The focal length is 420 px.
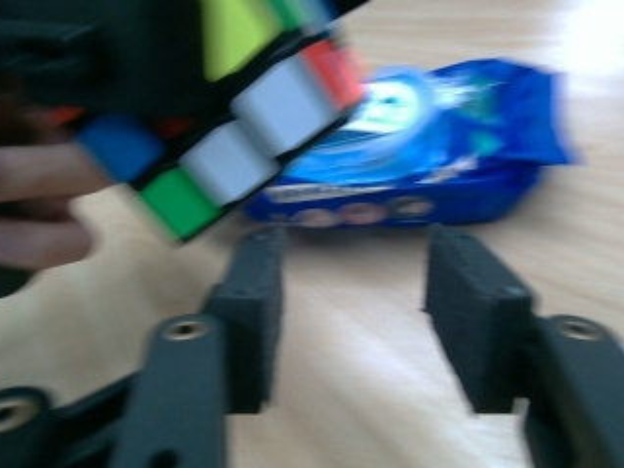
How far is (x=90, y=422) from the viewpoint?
0.211 feet

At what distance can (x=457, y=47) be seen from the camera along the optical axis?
1.242ft

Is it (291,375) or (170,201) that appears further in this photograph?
(291,375)

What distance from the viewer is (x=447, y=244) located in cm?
9.1

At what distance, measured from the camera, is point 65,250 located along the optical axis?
158mm

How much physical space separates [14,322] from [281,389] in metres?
0.200

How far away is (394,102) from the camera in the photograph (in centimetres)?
23.8

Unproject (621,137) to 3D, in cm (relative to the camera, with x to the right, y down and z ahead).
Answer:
(17.5, -5.5, 23.4)

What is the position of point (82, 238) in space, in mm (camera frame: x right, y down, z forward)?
(-88, 2, 163)

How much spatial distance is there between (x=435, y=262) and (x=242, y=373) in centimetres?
4.8

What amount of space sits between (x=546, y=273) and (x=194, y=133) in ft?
0.539

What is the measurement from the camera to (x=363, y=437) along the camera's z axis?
0.158 m

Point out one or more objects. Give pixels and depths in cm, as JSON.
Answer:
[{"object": "cube", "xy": [240, 108], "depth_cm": 8.9}, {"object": "blue packet", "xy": [426, 147], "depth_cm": 22.1}]

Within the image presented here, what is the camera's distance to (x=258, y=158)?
0.308 feet

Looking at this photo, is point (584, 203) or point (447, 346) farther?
point (584, 203)

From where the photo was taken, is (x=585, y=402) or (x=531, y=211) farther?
(x=531, y=211)

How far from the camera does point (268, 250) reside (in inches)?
3.57

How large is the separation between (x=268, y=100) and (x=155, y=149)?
0.027 m
